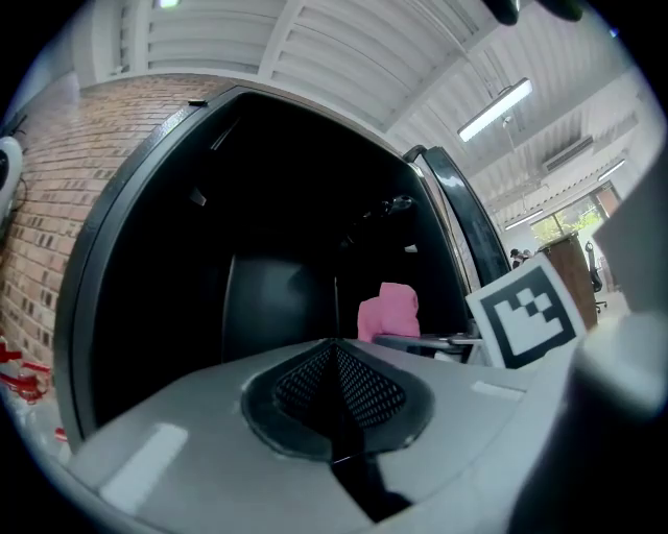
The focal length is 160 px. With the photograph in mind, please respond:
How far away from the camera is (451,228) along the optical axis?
0.691 ft

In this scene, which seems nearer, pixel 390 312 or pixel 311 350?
pixel 311 350

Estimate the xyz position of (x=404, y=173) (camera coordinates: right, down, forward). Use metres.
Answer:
(0.134, -0.172, 0.260)

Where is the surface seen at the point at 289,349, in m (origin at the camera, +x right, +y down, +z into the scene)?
(-0.028, 0.055, 0.092)

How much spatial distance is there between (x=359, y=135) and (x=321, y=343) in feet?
0.911

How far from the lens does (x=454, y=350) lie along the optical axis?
0.093 metres

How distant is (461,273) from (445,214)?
0.346 ft

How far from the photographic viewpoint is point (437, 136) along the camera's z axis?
1.552 meters

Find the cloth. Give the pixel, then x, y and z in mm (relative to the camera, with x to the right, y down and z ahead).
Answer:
[388, 310], at (66, 55, 178)

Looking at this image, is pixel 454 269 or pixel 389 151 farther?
pixel 389 151

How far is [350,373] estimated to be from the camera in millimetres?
86

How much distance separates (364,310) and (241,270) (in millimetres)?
293

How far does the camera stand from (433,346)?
10.7cm

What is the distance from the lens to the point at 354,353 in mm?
88

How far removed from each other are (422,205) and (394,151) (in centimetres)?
11.4

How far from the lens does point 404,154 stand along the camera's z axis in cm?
27.2

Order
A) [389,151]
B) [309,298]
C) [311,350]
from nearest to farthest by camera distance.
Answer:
[311,350]
[389,151]
[309,298]

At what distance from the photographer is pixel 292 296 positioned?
380mm
